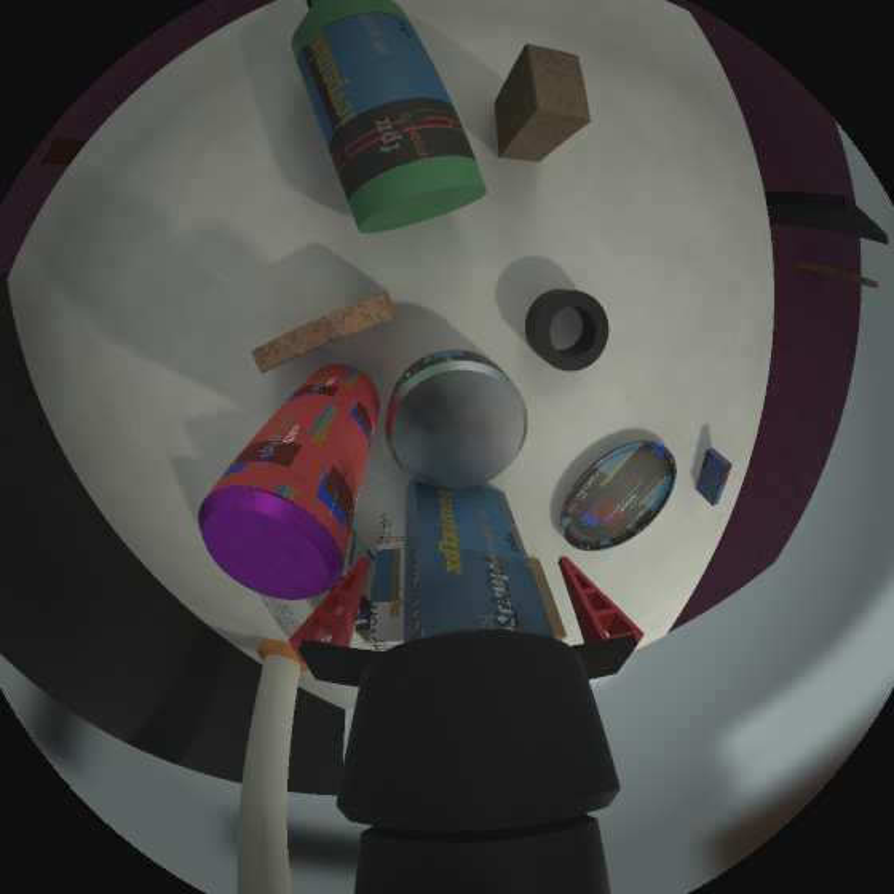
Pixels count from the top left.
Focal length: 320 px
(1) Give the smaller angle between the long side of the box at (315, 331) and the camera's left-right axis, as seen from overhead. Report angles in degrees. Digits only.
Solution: 16
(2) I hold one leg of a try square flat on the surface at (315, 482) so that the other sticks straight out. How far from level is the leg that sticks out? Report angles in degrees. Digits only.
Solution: 0
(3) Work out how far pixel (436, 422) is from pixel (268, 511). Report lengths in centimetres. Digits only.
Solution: 11.3
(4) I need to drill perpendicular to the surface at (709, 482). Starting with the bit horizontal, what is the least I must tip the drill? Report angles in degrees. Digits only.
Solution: 0
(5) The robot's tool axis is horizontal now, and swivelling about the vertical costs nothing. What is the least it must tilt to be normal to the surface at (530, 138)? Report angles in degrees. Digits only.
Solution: 0
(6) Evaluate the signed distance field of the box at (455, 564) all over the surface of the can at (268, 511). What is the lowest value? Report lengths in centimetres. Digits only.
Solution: 4.5
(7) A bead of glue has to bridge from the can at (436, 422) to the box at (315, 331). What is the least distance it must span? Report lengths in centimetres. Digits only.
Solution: 3.2
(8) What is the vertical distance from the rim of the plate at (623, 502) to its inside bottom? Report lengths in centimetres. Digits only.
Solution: 0.7
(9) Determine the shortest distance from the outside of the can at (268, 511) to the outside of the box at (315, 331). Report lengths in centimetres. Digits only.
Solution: 1.5
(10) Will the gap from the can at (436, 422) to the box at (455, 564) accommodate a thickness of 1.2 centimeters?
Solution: no
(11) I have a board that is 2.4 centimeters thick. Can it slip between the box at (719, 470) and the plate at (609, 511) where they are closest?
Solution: yes
